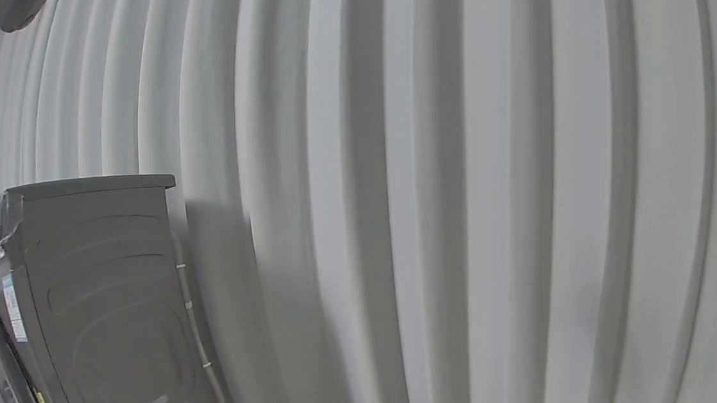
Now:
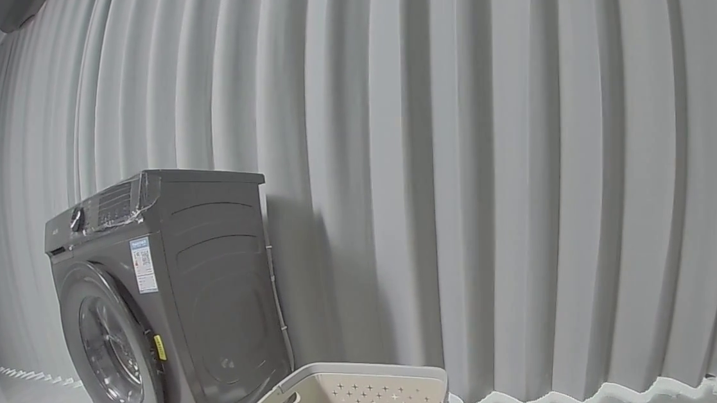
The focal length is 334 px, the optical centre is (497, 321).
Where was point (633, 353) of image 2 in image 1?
[643, 387]
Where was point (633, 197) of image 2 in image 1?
[647, 193]
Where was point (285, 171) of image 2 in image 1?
[208, 172]
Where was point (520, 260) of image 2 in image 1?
[498, 277]
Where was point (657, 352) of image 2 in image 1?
[672, 385]
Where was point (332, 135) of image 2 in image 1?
[257, 121]
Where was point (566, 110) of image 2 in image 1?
[558, 78]
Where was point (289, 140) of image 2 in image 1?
[213, 131]
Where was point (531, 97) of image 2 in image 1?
[511, 60]
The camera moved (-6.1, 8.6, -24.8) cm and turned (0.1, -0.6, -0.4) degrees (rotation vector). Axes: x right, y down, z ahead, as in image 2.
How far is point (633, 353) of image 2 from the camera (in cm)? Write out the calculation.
Match in image 1: (643, 387)
Lens distortion: too large to triangulate
Depth by eye ≈ 116.4 cm
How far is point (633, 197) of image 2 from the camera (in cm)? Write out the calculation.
Match in image 1: (647, 193)
Lens distortion: too large to triangulate
Depth by eye ≈ 100.8 cm
